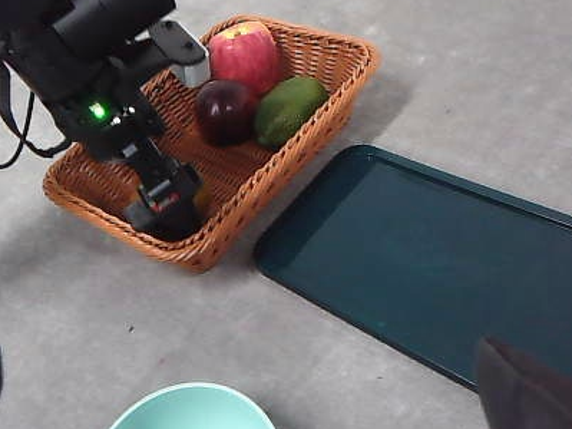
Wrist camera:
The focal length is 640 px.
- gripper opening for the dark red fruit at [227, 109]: 2.1 inches
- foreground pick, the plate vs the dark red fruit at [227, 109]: the plate
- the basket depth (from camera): 24.4 inches
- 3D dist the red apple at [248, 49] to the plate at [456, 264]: 11.0 inches
